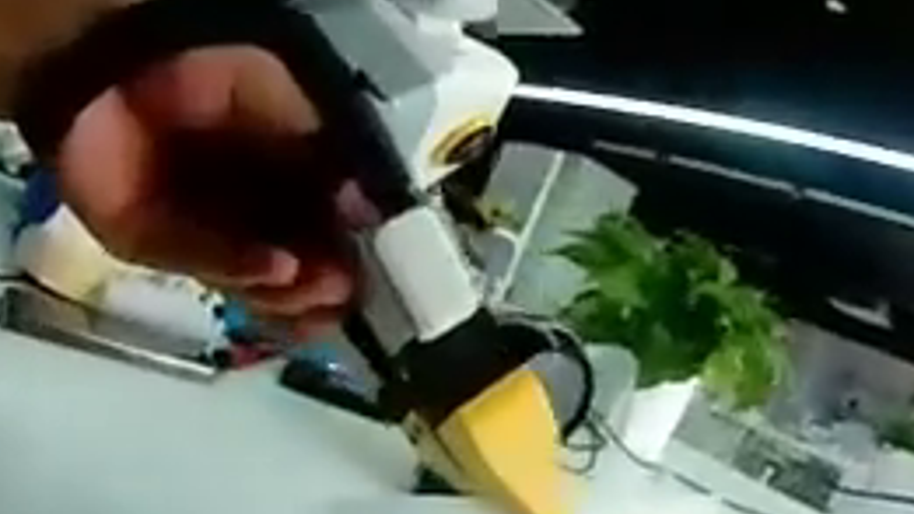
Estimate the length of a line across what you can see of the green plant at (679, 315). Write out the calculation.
Physical size ≈ 34.9 cm
Edges: (575, 237), (774, 386)
Size in pixels = √((774 − 575)² + (386 − 237)²) = 249 px
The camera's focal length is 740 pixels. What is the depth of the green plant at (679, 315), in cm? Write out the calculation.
Depth = focal length × physical size / size in pixels = 740 × 34.9 / 249 = 103.7 cm
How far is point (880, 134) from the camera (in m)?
3.81
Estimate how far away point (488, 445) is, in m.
0.19
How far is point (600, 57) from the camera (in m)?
4.51
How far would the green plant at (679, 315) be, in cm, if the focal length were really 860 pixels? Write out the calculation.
Depth = focal length × physical size / size in pixels = 860 × 34.9 / 249 = 120.5 cm
